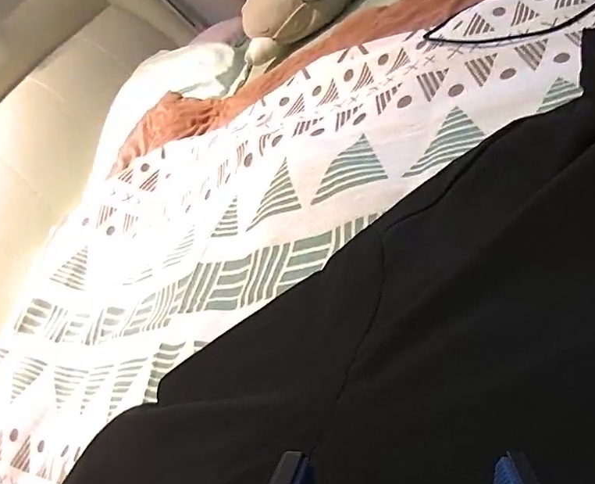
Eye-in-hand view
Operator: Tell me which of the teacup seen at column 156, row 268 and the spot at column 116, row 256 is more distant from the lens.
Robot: No teacup visible.
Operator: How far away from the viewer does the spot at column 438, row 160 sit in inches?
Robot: 12.0 inches.
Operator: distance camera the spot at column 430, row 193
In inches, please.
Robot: 10.5 inches.
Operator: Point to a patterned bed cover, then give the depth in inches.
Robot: column 237, row 227, 16.8 inches
